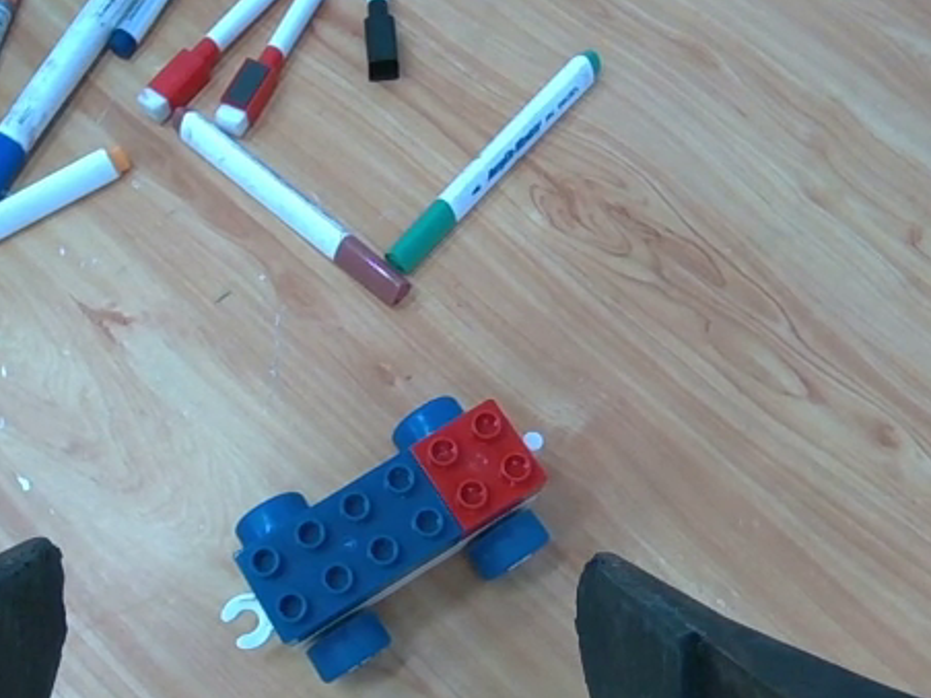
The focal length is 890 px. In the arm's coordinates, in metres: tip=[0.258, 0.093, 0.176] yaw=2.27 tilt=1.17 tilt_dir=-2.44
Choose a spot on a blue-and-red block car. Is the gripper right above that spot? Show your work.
Blue-and-red block car: at (328, 554)
Spot straight below the gripper: (344, 646)
Error right in the image ≈ -0.004 m
Error up in the image ≈ 0.025 m
Image right, in the arm's axes = (cos(yaw), sin(yaw)) = (cos(2.27), sin(2.27)) = (-0.644, 0.765)
Image up, in the arm's axes = (-sin(yaw), cos(yaw)) = (-0.765, -0.644)
Move = error right · image right + error up · image up = -0.004 · (-0.644, 0.765) + 0.025 · (-0.765, -0.644) = (-0.017, -0.019) m
Goal = tip + move = (0.258, 0.093) + (-0.017, -0.019) = (0.241, 0.074) m
Distance to move = √((-0.017)² + (-0.019)²) = 0.025 m
Lined up (within 0.02 m)? 0.025 ≥ 0.02, so no
